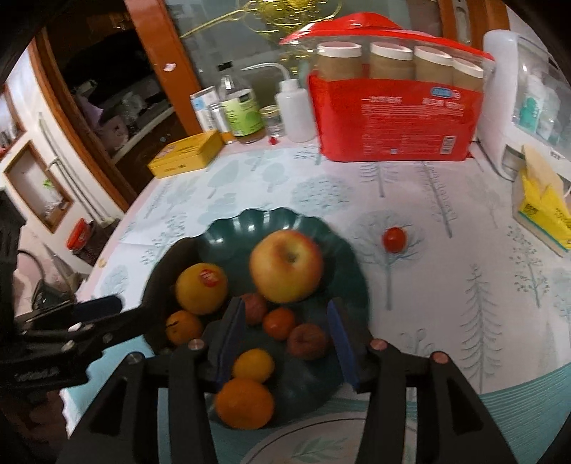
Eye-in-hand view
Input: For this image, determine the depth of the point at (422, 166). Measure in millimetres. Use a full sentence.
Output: The point at (422, 166) is at a depth of 288 mm.
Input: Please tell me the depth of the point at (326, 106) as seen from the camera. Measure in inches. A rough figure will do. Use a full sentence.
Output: Along the camera's viewing axis, the point at (326, 106) is 10 in out.
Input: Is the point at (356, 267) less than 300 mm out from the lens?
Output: yes
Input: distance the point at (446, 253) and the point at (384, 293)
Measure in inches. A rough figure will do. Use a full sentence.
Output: The point at (446, 253) and the point at (384, 293) sit about 4 in from each other.
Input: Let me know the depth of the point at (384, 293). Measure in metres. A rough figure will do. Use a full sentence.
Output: The estimated depth of the point at (384, 293) from the camera is 0.20 m.
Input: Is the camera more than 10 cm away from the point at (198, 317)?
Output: yes
